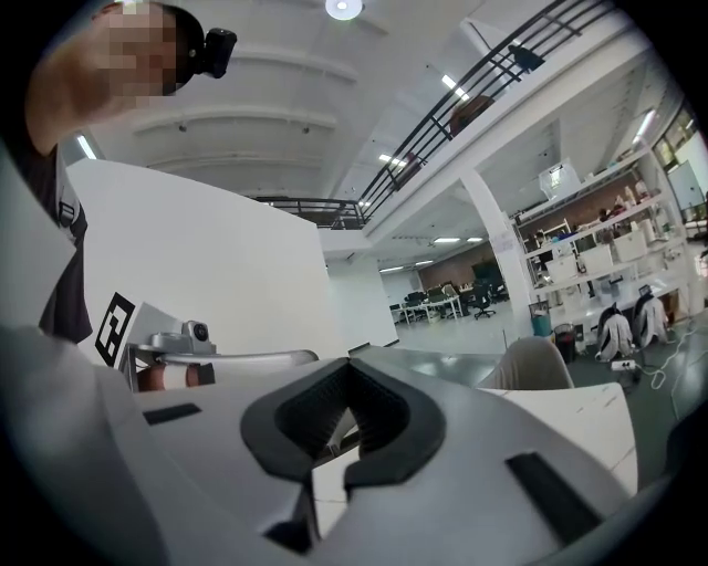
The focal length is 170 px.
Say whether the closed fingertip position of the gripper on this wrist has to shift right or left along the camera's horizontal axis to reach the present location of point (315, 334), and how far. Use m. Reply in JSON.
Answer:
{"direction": "left", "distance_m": 0.290}

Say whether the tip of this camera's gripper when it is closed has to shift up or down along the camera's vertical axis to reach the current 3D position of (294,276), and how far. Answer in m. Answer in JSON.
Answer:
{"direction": "up", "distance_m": 0.074}

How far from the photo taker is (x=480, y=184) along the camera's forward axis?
1.568 meters

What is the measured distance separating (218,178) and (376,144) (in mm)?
5353

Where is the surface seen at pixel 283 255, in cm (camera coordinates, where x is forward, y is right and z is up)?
(129.8, -57.3, 19.3)

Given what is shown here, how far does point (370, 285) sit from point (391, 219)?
230.6 centimetres

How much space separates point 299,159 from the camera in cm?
457.4

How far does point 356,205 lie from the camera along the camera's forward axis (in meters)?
3.959

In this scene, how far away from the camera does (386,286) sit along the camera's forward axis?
18.199ft

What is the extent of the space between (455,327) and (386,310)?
6.668 ft

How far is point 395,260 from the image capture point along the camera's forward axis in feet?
18.368

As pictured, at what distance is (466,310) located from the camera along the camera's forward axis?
5.193 meters

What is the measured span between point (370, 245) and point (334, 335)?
2.715m

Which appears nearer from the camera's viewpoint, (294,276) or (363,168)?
(294,276)

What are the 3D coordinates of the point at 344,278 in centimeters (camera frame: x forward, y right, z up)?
(465.3, -26.2, 4.2)

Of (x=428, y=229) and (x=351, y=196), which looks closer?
(x=428, y=229)

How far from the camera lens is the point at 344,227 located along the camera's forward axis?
3.932m

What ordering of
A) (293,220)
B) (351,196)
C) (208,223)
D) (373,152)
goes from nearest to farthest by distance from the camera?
(208,223) < (293,220) < (373,152) < (351,196)

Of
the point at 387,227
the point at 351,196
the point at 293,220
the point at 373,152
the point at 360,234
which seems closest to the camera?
the point at 293,220

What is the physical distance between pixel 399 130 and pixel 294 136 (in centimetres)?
329.9

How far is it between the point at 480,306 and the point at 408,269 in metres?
2.719

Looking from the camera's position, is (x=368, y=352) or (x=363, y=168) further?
(x=363, y=168)

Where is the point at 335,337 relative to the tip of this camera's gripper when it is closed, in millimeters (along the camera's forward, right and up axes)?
(1237, -145, -433)

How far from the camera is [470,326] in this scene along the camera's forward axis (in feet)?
12.431

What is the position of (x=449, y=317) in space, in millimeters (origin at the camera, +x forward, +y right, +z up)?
(5321, 3357, -1346)

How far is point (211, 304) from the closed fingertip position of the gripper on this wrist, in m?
1.191

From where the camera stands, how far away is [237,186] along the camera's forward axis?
4.681m
